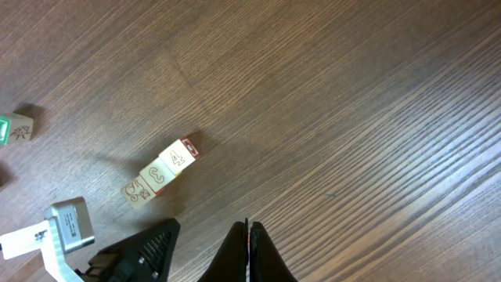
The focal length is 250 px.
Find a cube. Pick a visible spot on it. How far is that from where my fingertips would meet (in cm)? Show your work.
Where the fingertips would meet: at (247, 233), depth ≈ 9.5 cm
Cube: at (16, 124), depth ≈ 28.6 cm
Forward = object depth - fingertip depth = 28.6 - 9.5 = 19.1 cm
Right of the fingertips ≈ -26.3 cm
Down from the fingertips ≈ -5.3 cm
Distance = √(forward² + right² + down²) = √(19.1² + (-26.3)² + (-5.3)²) = 32.9 cm
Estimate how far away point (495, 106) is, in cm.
29.2
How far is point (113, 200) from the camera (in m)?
0.315
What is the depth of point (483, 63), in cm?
28.7
